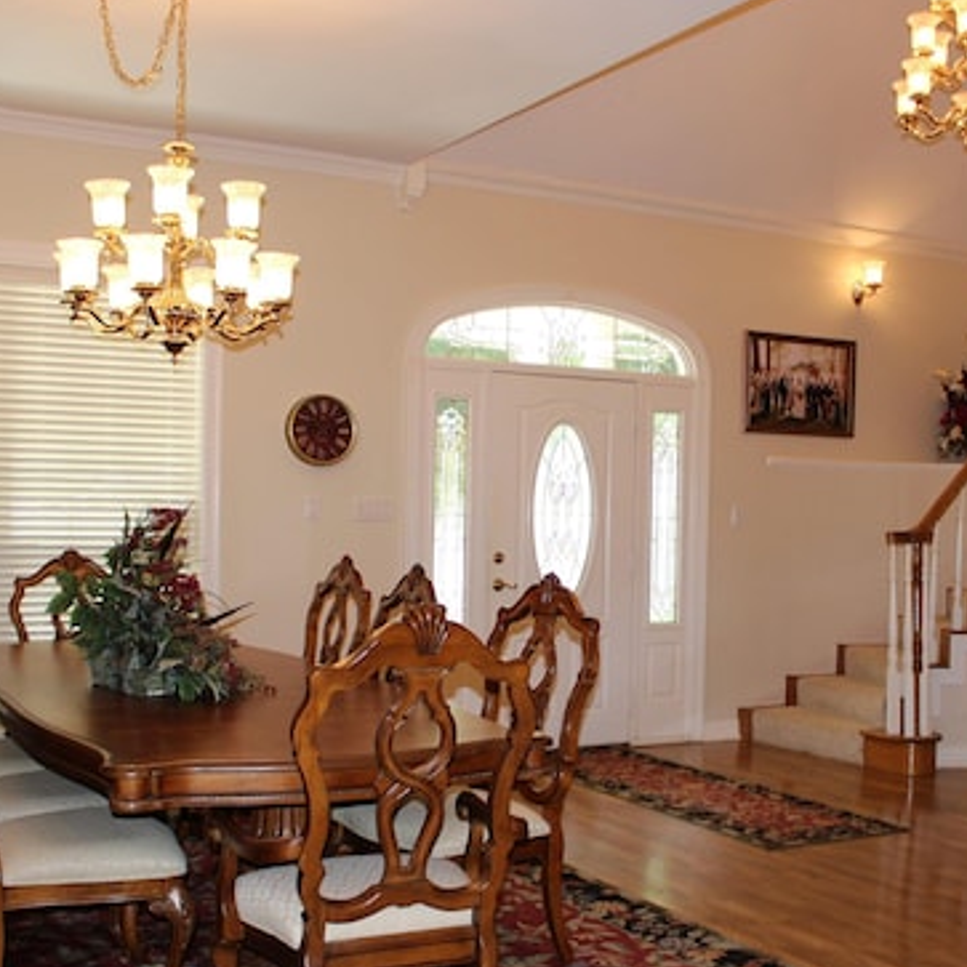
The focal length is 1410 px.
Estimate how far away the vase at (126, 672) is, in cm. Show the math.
Edges: (89, 674), (172, 685)
Real size ≈ 22.6 cm
Size in pixels = √((172 - 89)² + (685 - 674)²) = 84 px
Depth = focal length · real size / size in pixels = 1410 · 22.6 / 84 = 379.4 cm
